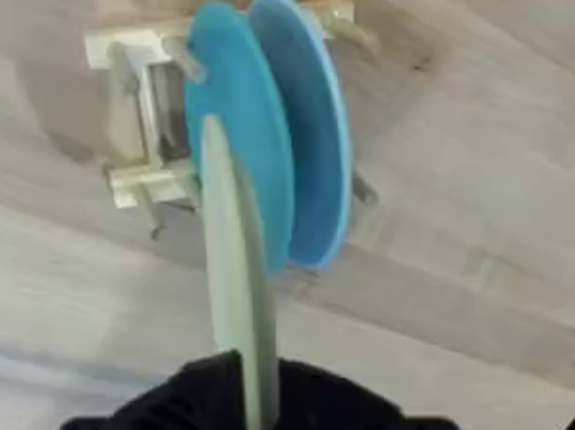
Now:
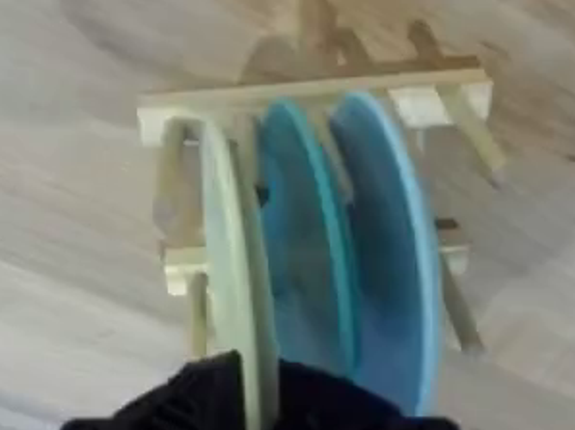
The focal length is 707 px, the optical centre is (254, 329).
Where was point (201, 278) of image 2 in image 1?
[144, 191]
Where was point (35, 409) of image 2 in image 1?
out of view
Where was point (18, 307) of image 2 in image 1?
out of view
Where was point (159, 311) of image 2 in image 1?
[104, 232]
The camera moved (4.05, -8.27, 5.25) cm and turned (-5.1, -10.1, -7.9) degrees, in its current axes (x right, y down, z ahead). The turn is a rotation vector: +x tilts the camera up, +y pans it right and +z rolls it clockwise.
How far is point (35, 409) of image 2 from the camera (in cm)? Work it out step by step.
Match in image 1: out of view, so can't triangulate
Depth ≈ 36.0 cm
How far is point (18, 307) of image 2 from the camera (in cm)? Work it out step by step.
Match in image 1: out of view, so can't triangulate
Depth ≈ 32.0 cm
